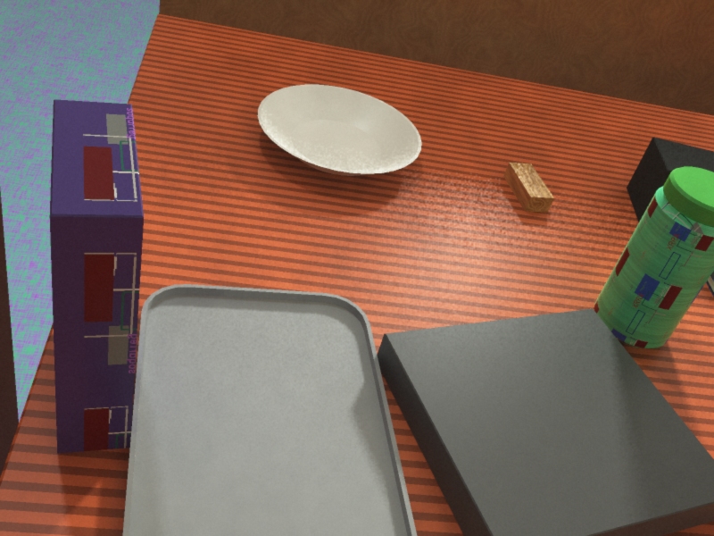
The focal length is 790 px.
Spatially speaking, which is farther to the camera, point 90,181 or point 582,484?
point 582,484

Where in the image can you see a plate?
(339, 129)

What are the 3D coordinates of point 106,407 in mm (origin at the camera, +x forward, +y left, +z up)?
(432, 136, -76)

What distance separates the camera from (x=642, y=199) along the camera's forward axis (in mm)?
786

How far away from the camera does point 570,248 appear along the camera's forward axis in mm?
722

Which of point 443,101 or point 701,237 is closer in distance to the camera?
point 701,237

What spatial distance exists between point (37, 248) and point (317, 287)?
4.675ft

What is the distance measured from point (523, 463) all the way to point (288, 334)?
0.595ft

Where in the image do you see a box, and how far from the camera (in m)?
[95, 272], 0.368 m

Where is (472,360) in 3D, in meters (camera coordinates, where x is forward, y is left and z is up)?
(0.539, -0.079, -0.063)

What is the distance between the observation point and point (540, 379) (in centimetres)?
53.9

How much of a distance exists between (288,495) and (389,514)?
0.196 feet

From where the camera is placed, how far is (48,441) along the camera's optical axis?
0.452m

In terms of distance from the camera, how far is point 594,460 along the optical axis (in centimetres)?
49.4

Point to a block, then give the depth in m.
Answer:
(528, 187), 0.756 m

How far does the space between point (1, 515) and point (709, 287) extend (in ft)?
1.980

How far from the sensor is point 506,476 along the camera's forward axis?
0.469m

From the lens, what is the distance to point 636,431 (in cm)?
52.1

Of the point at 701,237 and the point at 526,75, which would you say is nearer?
the point at 701,237

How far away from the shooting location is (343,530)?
0.446m
